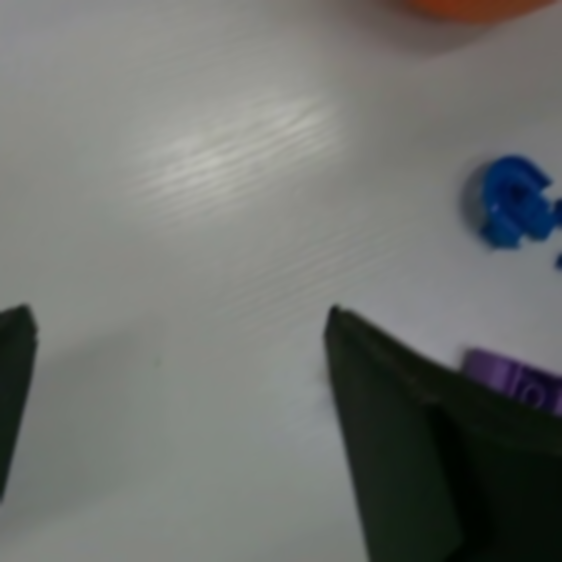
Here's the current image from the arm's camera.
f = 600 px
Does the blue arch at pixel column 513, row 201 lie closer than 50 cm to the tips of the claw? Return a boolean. true
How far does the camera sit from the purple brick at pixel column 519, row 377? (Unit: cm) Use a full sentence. Looking through the camera, the purple brick at pixel column 519, row 377 is about 32.2 cm away.
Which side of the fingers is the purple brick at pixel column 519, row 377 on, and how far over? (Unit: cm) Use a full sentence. Lining my fingers up with the purple brick at pixel column 519, row 377 takes a sideways move of 17.8 cm to the right.
